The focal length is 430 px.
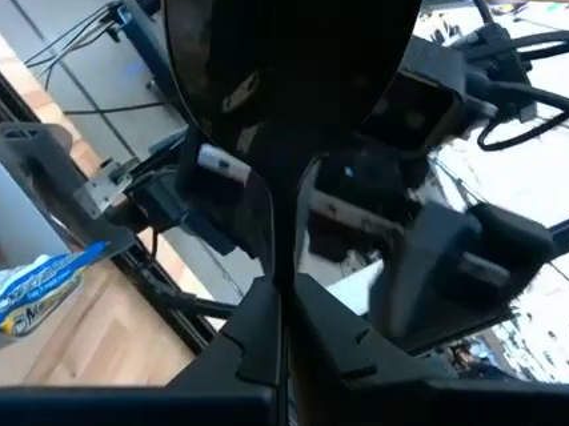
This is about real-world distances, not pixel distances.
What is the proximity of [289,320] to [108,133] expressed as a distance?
2696 mm

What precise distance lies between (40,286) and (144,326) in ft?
0.98

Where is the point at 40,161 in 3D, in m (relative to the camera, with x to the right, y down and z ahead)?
(-0.341, -0.072, 0.570)

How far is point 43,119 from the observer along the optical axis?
2.166ft

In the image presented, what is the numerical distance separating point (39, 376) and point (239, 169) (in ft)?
1.22

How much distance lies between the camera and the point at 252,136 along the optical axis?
0.10 metres

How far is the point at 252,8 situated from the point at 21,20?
2.97 meters

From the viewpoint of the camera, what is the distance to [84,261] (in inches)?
15.78

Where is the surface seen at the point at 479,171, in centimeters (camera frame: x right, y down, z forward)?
(176.3, -38.3, 416.3)

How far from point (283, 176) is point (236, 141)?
0.01m

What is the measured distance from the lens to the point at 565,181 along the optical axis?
363.9 centimetres

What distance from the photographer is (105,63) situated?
2955mm

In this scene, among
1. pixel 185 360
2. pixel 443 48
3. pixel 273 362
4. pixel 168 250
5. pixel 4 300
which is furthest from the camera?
pixel 168 250

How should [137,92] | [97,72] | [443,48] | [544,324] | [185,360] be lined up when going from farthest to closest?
[544,324], [137,92], [97,72], [185,360], [443,48]

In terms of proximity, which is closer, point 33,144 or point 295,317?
point 295,317

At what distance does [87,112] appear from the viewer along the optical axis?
2.42 meters

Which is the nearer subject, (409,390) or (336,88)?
(409,390)

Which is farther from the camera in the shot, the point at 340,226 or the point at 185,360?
the point at 185,360

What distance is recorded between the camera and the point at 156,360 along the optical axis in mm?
619

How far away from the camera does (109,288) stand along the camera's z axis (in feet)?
1.99

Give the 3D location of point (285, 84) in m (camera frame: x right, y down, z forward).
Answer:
(0.000, -0.028, 0.095)

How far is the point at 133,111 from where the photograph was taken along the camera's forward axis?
2.94 m

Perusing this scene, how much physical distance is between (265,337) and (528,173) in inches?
170.37
